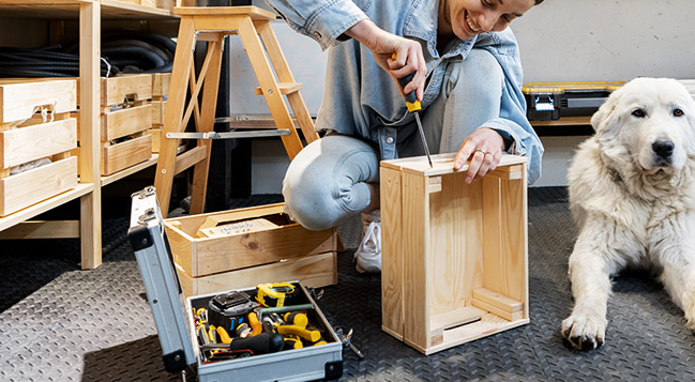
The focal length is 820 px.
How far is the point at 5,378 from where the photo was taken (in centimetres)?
148

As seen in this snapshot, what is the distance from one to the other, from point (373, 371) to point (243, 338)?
8.9 inches

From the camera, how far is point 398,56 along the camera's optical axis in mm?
1513

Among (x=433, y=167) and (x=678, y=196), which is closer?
(x=433, y=167)

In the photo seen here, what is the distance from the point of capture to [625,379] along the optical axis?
1306 millimetres

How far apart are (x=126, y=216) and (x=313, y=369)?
70.9 inches

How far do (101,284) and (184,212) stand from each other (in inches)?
35.0

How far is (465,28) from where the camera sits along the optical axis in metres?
1.71

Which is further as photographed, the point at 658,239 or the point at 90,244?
the point at 90,244

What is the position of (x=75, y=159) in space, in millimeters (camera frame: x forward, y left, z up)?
(2259, 693, 80)

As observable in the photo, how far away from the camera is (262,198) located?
3.35m

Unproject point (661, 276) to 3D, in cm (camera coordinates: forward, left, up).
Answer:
(182, -73, -20)

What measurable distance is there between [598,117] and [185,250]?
1.02 meters

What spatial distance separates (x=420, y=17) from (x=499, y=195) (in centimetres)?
43

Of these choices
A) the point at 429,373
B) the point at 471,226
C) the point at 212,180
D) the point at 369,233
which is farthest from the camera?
the point at 212,180

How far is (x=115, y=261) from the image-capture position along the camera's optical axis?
2.34 m

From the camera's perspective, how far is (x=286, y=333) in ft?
4.79

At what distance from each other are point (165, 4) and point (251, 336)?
73.3 inches

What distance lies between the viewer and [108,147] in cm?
244

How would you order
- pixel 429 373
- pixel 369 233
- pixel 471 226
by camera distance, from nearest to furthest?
pixel 429 373 < pixel 471 226 < pixel 369 233

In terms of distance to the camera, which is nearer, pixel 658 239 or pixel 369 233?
pixel 658 239

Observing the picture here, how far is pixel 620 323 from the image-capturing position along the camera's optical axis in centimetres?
160

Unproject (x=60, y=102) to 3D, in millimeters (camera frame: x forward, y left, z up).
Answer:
(2150, 694, 219)
